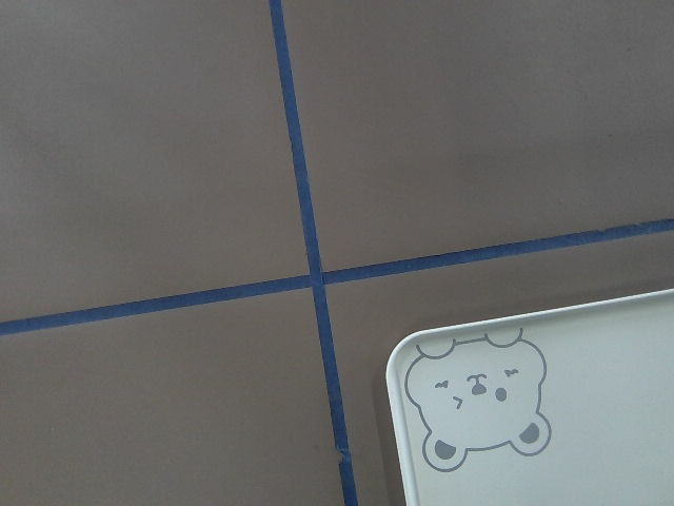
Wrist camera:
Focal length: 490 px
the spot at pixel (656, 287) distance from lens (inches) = 15.7
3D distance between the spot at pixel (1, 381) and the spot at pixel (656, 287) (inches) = 20.5
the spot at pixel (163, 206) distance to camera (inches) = 15.2
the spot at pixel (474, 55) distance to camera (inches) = 16.0
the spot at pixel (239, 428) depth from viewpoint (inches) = 14.7
